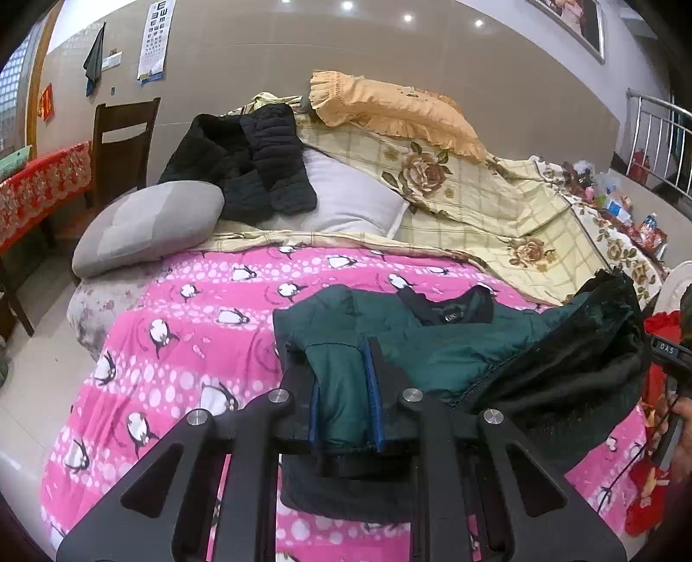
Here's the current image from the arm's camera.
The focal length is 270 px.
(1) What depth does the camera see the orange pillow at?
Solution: 76.9 centimeters.
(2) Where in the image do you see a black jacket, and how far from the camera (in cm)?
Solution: [246, 159], 68.8 centimeters
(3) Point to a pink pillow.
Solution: Not found.
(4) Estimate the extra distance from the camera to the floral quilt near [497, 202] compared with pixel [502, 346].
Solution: 82.2 centimeters.
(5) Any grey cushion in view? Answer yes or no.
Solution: Yes.
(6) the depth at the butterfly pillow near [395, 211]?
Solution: No butterfly pillow in this image.
